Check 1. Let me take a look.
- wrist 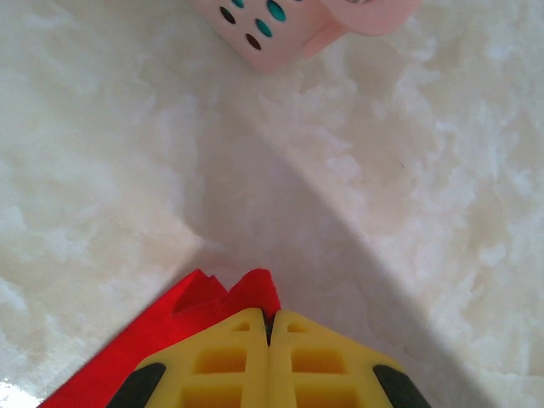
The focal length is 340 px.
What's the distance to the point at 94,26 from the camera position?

About 14.4 centimetres from the camera.

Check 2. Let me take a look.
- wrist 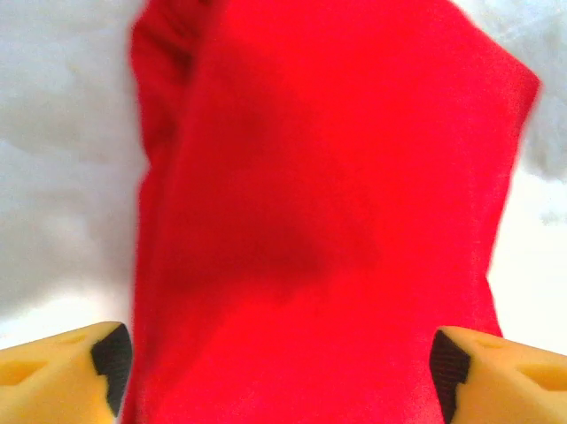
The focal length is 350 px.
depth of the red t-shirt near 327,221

Roughly 15.3 centimetres.

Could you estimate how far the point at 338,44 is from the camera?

15.1 centimetres, roughly.

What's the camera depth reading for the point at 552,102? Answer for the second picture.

About 25.5 centimetres.

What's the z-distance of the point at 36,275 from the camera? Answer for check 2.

It's 10.6 centimetres away.

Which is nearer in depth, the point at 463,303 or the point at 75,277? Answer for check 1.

the point at 75,277

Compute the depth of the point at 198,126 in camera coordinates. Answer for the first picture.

About 16.1 centimetres from the camera.

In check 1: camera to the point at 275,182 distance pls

The point at 275,182 sits about 17.6 centimetres away.

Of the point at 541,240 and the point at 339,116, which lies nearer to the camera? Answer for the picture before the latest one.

Pretty sure it's the point at 339,116.

